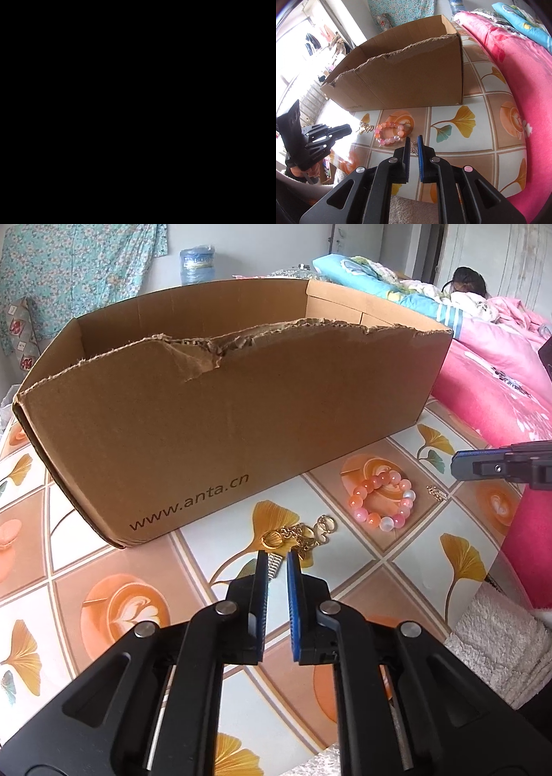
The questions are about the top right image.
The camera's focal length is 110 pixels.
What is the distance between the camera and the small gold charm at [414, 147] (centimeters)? 15.3 cm
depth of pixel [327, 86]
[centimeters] 16.6 cm
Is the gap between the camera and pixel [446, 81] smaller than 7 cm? no
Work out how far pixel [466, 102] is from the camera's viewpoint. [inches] 6.3 in
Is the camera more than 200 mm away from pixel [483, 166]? no
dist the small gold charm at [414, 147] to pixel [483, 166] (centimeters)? 10.4 cm
